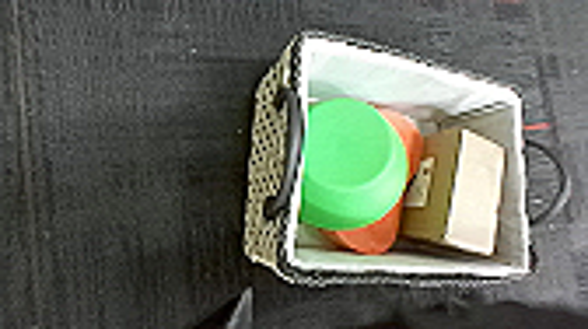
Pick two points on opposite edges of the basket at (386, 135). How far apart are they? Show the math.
Physical size ≈ 28.6 cm
Edge pixels: (386, 47), (386, 281)
Apparent size = 281 - 47 = 234 px
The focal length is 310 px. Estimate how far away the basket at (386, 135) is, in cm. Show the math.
Depth = focal length * physical size / apparent size = 310 * 28.6 / 234 = 37.9 cm
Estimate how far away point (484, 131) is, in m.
0.515
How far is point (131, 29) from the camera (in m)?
0.453
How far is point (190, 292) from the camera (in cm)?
44.4
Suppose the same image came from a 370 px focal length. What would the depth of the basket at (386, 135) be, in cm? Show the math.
Depth = focal length * physical size / apparent size = 370 * 28.6 / 234 = 45.2 cm
